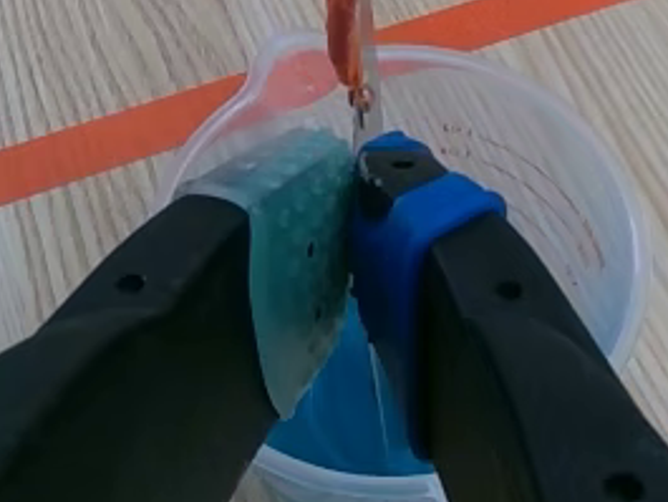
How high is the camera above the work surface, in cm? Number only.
25
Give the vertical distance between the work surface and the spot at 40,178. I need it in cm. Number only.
0
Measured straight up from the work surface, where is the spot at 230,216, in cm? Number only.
16
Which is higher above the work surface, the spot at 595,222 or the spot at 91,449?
spot at 91,449
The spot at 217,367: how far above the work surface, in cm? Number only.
16
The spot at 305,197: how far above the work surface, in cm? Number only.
15
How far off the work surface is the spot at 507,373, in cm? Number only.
17
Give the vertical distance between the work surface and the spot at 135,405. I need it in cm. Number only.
17
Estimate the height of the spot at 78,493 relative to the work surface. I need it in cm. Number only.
17
